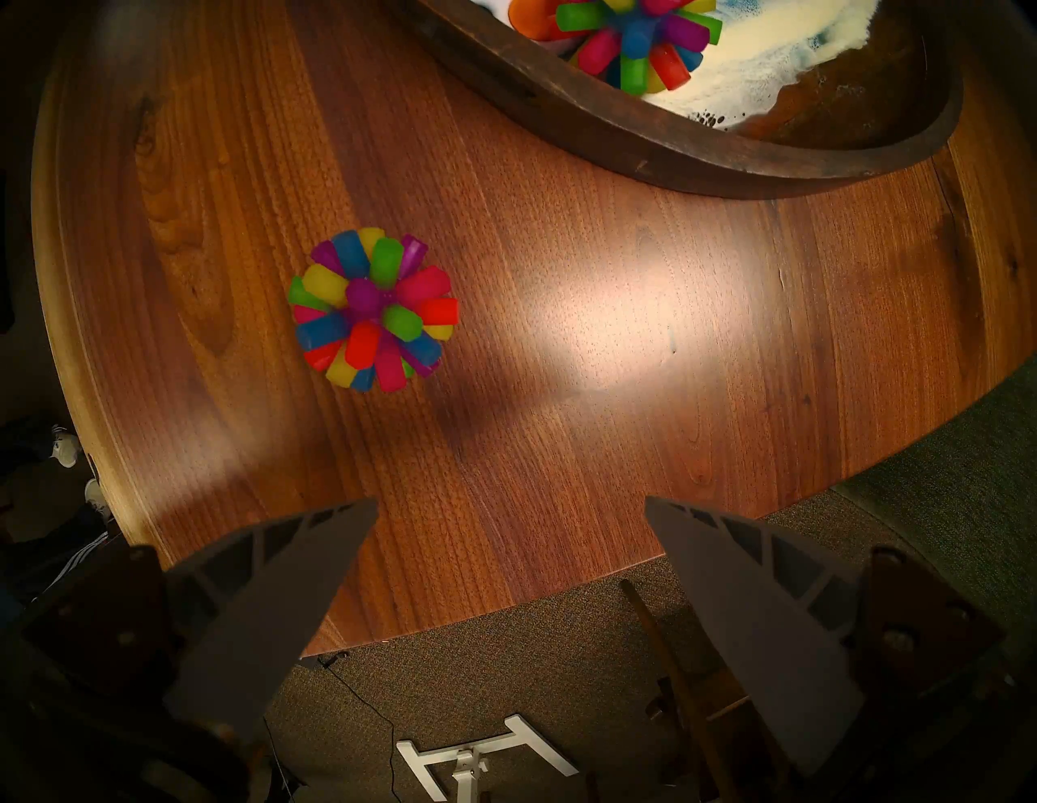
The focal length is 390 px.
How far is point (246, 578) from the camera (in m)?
0.072
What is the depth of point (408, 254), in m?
0.166
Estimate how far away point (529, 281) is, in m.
0.210
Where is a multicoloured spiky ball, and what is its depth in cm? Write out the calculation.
Pixel: (372, 313)
Endpoints: (346, 231), (401, 388)
Size in the image = sqrt((401 - 346)^2 + (388 - 231)^2) = 166 px
Physical size ≈ 6.8 cm
Depth = focal length * physical size / size in the image = 390 * 6.8 / 166 = 16.0 cm
